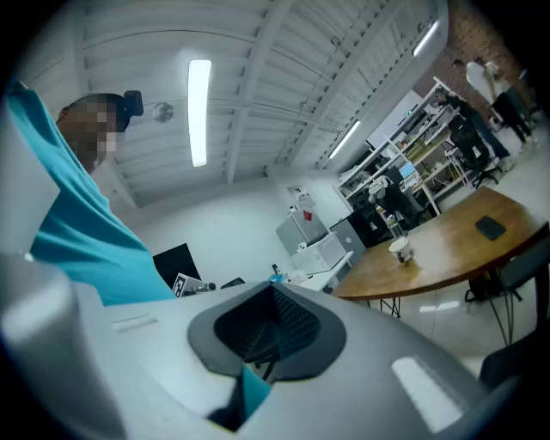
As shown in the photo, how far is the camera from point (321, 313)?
0.063 metres

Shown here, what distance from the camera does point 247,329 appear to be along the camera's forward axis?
0.253ft
